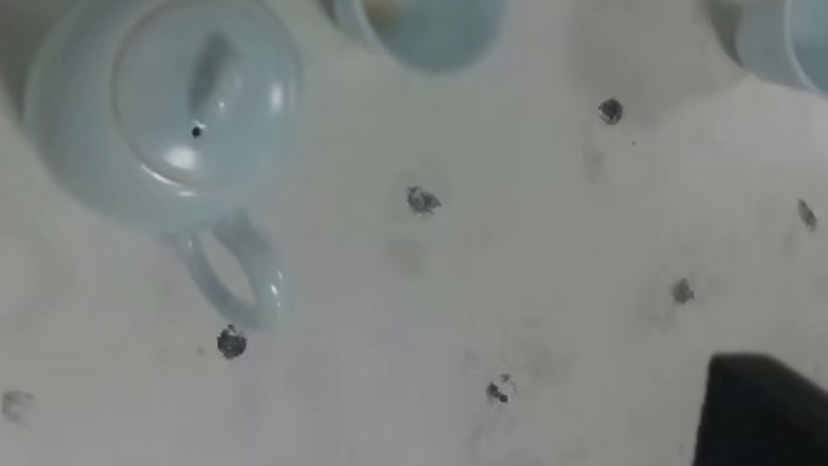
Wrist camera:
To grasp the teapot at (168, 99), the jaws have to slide left.
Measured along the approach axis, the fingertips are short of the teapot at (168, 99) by 16.5 cm.
